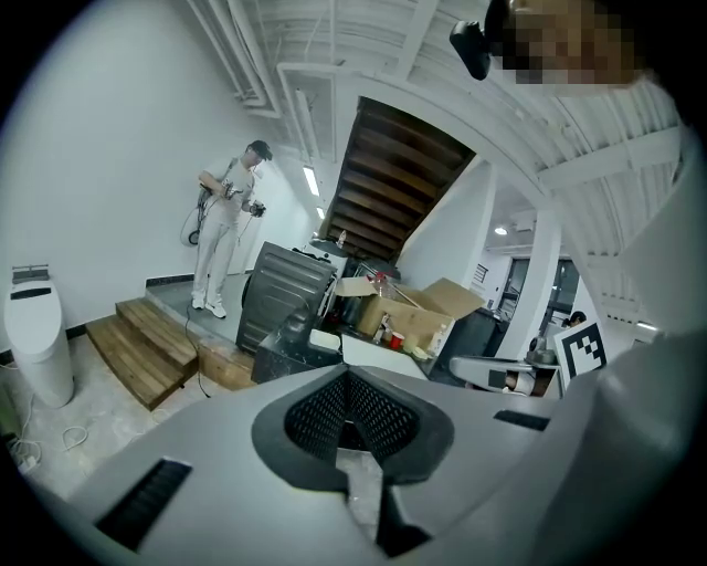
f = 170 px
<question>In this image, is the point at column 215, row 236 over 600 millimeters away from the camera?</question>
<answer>Yep.</answer>
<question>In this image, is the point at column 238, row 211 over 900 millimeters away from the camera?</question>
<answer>Yep.</answer>
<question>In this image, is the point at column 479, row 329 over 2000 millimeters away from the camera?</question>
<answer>Nope.</answer>
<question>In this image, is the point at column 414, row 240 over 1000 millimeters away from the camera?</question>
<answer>Yep.</answer>
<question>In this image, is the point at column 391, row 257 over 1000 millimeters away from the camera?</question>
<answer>Yep.</answer>
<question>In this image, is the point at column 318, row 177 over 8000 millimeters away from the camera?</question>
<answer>Nope.</answer>
